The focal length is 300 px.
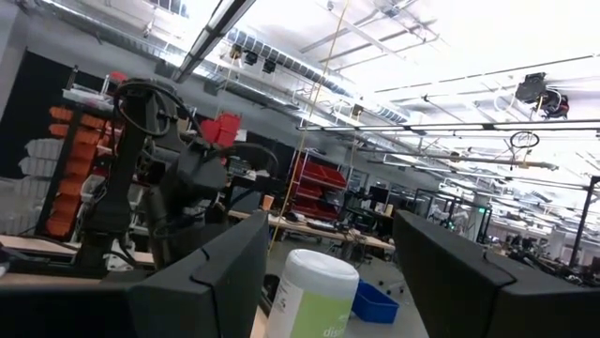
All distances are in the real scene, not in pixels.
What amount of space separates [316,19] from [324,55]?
33.04 inches

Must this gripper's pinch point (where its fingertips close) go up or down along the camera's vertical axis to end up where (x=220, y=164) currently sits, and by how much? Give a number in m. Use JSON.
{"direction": "up", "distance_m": 0.026}

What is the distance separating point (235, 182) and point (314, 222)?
0.93 metres

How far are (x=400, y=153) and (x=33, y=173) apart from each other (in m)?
5.28

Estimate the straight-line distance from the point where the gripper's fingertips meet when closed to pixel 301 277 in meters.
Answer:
0.30

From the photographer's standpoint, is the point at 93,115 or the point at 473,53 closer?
the point at 93,115

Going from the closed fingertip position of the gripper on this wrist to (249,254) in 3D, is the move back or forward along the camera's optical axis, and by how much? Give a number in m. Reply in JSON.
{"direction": "back", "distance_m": 0.028}

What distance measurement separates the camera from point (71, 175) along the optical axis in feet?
7.37

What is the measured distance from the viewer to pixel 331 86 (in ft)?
16.46

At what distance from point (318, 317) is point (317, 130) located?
17.989ft

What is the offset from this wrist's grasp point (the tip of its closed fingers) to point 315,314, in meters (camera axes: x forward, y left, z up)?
(0.272, -0.007, -0.162)

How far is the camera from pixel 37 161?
218.6cm

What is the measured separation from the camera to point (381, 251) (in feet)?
11.41

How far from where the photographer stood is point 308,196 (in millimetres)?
4875

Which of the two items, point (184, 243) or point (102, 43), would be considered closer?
point (184, 243)

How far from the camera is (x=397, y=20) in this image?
11.065 feet

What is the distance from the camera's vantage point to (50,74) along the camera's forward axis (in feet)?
11.19

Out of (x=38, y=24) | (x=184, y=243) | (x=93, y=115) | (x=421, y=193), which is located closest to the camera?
(x=184, y=243)

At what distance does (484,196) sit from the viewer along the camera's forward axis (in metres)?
5.35

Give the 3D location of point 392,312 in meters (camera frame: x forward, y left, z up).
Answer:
(3.113, -0.939, -1.460)

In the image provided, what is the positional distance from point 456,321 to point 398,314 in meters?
3.83

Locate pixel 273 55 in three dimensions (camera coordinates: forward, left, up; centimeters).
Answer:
(443.1, 41.3, 168.0)

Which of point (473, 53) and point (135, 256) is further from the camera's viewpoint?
point (473, 53)

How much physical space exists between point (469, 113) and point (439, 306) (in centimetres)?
556.9

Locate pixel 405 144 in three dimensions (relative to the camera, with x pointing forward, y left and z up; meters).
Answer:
(5.804, -1.995, 0.508)

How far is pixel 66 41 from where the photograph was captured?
4.38 meters

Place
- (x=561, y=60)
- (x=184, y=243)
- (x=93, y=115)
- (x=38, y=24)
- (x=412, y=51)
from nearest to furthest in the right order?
(x=184, y=243)
(x=93, y=115)
(x=561, y=60)
(x=412, y=51)
(x=38, y=24)
